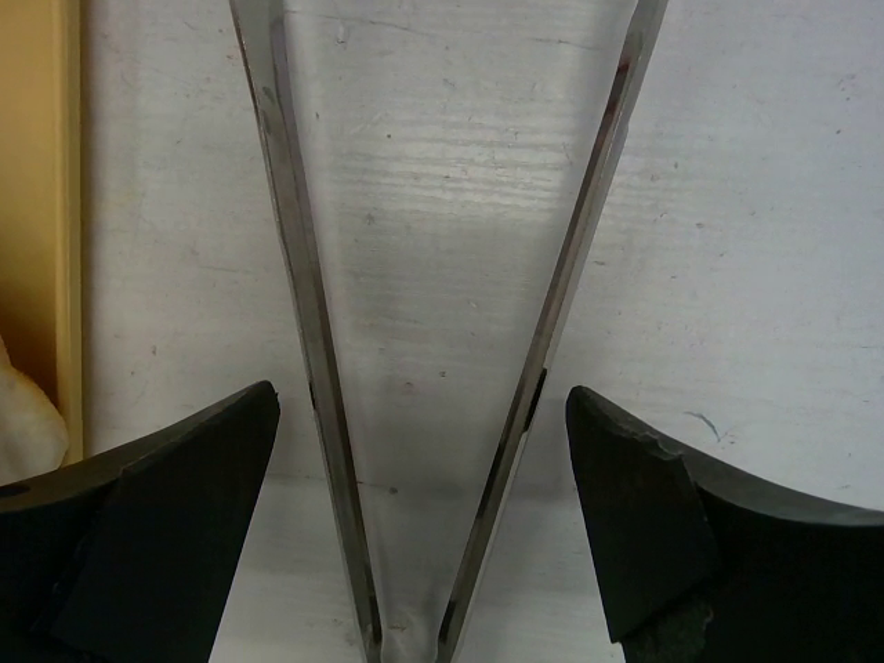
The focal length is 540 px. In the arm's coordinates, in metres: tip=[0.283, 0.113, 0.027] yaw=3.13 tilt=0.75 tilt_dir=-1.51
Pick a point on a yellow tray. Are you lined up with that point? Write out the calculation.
Yellow tray: at (37, 28)
Where the gripper would land, going straight down: (424, 388)
Offset right in the image ~ -0.106 m
Offset up in the image ~ 0.100 m
Image right, in the arm's axes = (cos(yaw), sin(yaw)) = (cos(3.13), sin(3.13)) = (-1.000, 0.012)
Image up, in the arm's axes = (-sin(yaw), cos(yaw)) = (-0.012, -1.000)
Move = offset right * image right + offset up * image up = -0.106 * (-1.000, 0.012) + 0.100 * (-0.012, -1.000) = (0.105, -0.101) m
Goal = tip + move = (0.283, 0.113) + (0.105, -0.101) = (0.388, 0.012) m
Length of the move = sqrt(0.105**2 + (-0.101)**2) = 0.146 m
Lined up (within 0.02 m)? 0.146 >= 0.02, so no
